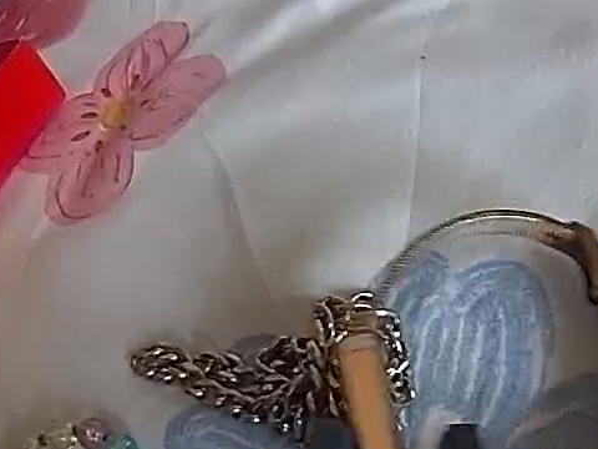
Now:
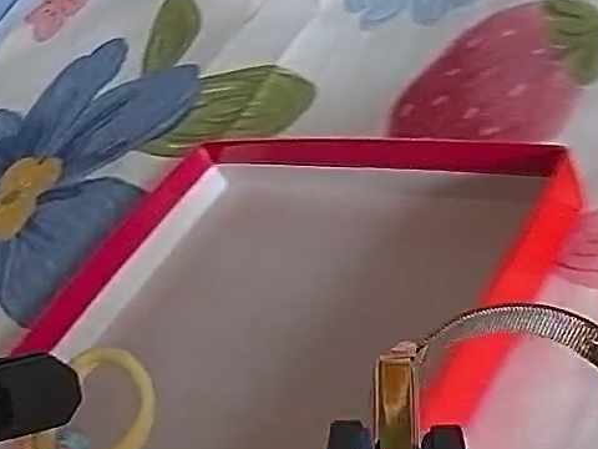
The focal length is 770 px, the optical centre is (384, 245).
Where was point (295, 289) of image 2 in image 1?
out of view
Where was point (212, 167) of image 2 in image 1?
out of view
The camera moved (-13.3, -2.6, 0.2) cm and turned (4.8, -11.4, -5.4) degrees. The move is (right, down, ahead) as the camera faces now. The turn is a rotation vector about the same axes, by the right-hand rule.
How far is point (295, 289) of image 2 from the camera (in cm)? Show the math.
Match in image 1: out of view, so can't triangulate
Depth ≈ 31.6 cm
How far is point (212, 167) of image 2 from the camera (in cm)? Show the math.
Match in image 1: out of view, so can't triangulate
Depth ≈ 40.2 cm
